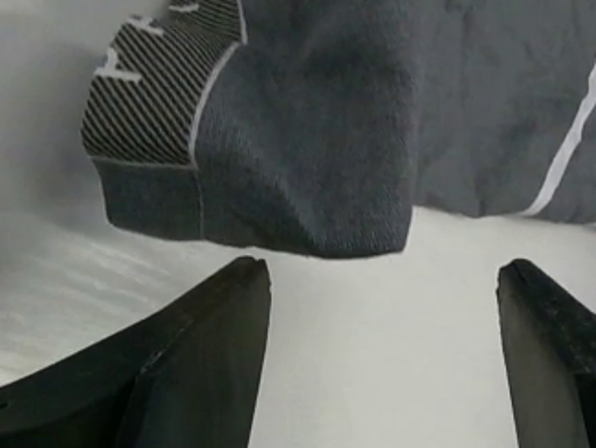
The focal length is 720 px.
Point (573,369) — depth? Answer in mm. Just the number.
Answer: 86
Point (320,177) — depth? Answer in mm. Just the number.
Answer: 134
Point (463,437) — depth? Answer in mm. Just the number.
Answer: 287
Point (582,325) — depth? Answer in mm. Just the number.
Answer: 100
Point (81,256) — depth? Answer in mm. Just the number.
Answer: 167
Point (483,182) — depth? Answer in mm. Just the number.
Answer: 264
